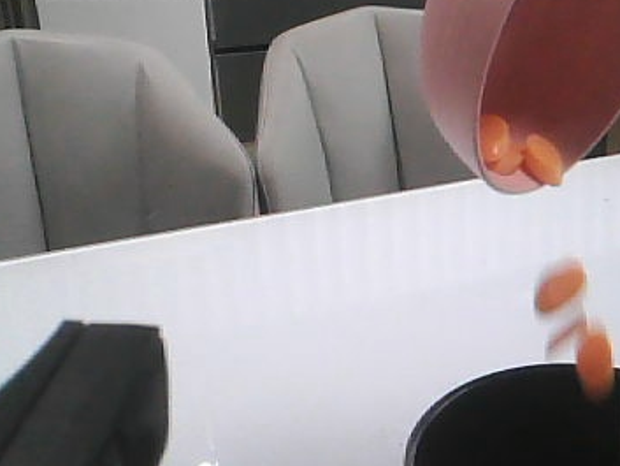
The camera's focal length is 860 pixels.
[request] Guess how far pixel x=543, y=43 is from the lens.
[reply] 38.8 centimeters.
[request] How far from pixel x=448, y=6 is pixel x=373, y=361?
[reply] 38.8 centimeters.
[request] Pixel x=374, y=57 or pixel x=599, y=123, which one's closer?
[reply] Pixel x=599, y=123.
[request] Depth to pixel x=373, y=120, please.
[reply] 126.9 centimeters.
